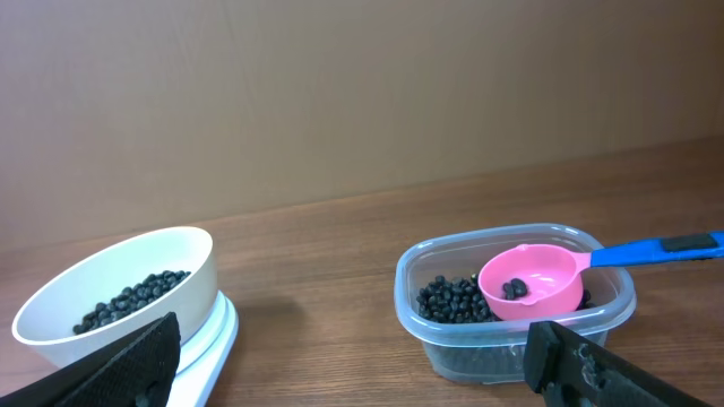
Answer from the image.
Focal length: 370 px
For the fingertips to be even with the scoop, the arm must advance 18.2 cm.
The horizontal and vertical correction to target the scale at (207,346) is 13.8 cm to the left and 18.5 cm down.
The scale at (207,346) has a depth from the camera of 33.1 cm.
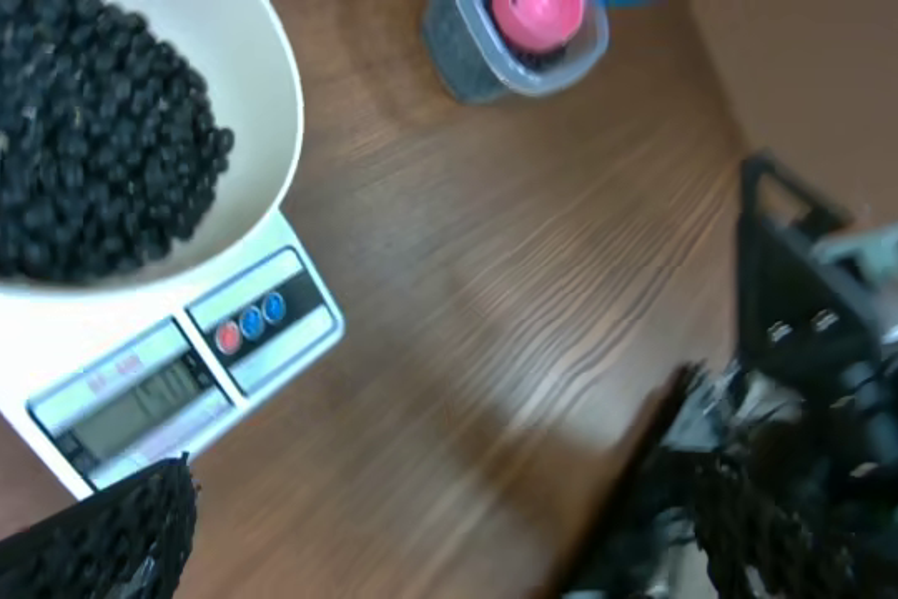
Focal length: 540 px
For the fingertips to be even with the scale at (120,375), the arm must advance 12.7 cm.
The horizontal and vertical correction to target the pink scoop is 6.3 cm to the right and 8.2 cm up.
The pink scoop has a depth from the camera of 41.4 cm.
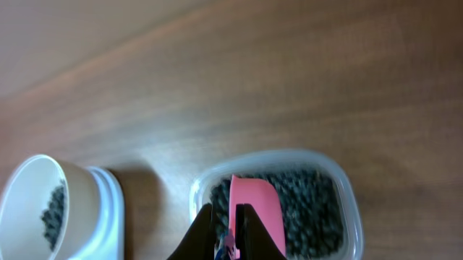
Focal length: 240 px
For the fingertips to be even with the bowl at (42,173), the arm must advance 24.4 cm.
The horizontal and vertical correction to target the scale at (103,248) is 19.4 cm to the left and 24.4 cm down.
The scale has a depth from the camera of 35.8 cm.
